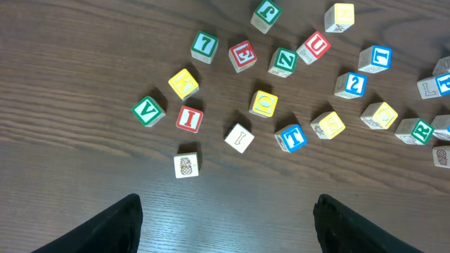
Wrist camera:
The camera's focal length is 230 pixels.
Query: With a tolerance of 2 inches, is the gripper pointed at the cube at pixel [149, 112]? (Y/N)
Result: N
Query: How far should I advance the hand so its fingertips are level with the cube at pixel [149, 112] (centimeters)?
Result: 20.8 centimeters in the pointing direction.
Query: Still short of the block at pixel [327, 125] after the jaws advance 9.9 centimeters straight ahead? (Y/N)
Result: Y
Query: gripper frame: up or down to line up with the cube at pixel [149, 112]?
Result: To aim directly at the cube at pixel [149, 112], the end effector must shift, in its own frame, down.
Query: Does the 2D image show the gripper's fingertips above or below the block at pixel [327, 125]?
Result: The gripper's fingertips appear below the block at pixel [327, 125] in the 2D image.
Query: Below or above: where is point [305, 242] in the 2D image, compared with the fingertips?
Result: Point [305, 242] appears below the fingertips in the 2D image.
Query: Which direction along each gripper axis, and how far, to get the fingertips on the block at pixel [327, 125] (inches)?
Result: It's 5.6 inches to the right, 2.7 inches down and 8.7 inches forward in the gripper's frame.
